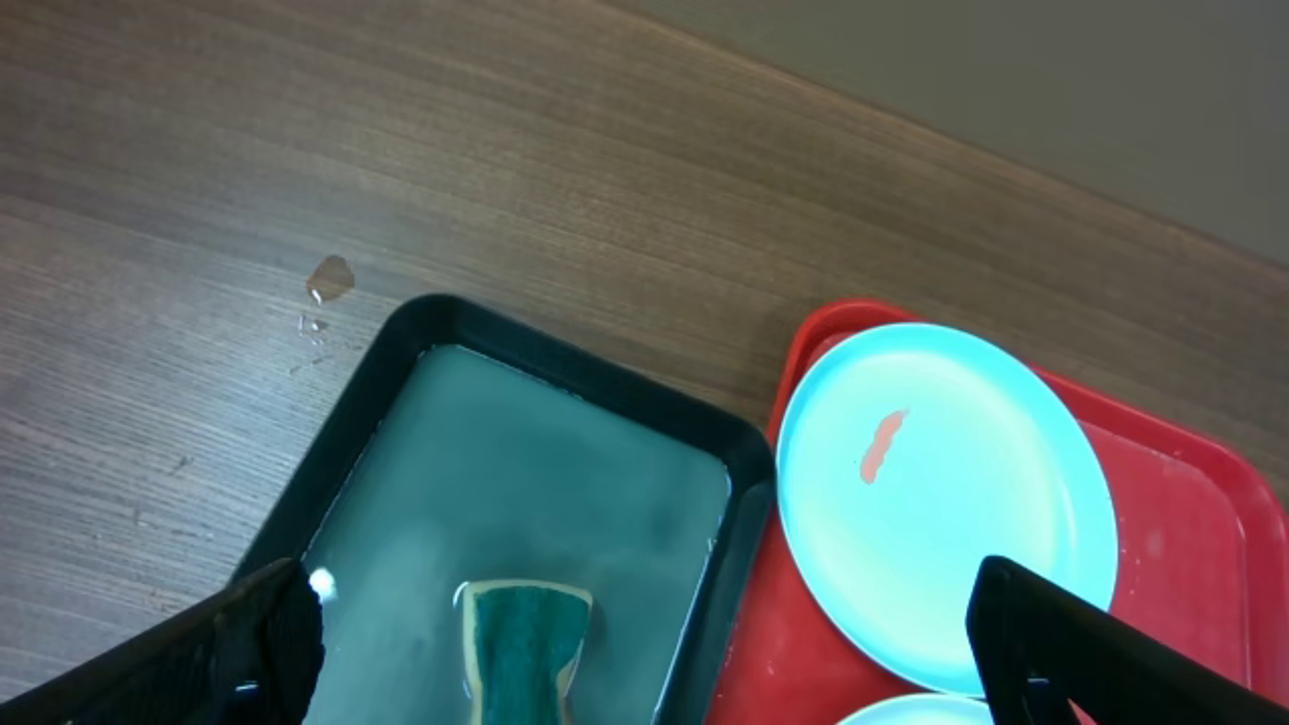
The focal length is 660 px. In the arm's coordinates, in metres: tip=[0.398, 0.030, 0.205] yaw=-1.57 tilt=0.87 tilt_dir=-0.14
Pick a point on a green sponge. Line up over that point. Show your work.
Green sponge: at (526, 615)
Going straight down, the gripper lands at: (560, 621)
Offset right in the image: about -0.014 m
Offset up in the image: about 0.003 m
Image right, in the arm's axes = (cos(yaw), sin(yaw)) = (cos(-1.57), sin(-1.57)) = (0.001, -1.000)
Image up, in the arm's axes = (-sin(yaw), cos(yaw)) = (1.000, 0.001)
Move = offset right * image right + offset up * image up = -0.014 * (0.001, -1.000) + 0.003 * (1.000, 0.001) = (0.003, 0.014) m
Target = tip + move = (0.398, 0.030) + (0.003, 0.014) = (0.401, 0.044) m
Length of the move = sqrt(0.003^2 + 0.014^2) = 0.014 m
Lined up already (within 0.02 m)? 0.014 < 0.02, so yes
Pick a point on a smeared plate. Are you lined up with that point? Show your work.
Smeared plate: at (981, 470)
Going straight down, the gripper lands at: (560, 621)
Offset right in the image: about 0.223 m
Offset up in the image: about 0.080 m
Image right, in the arm's axes = (cos(yaw), sin(yaw)) = (cos(-1.57), sin(-1.57)) = (0.001, -1.000)
Image up, in the arm's axes = (-sin(yaw), cos(yaw)) = (1.000, 0.001)
Move = offset right * image right + offset up * image up = 0.223 * (0.001, -1.000) + 0.080 * (1.000, 0.001) = (0.080, -0.223) m
Target = tip + move = (0.398, 0.030) + (0.080, -0.223) = (0.478, -0.193) m
Length of the move = sqrt(0.080^2 + (-0.223)^2) = 0.237 m
Lined up (within 0.02 m)? 0.237 >= 0.02, so no
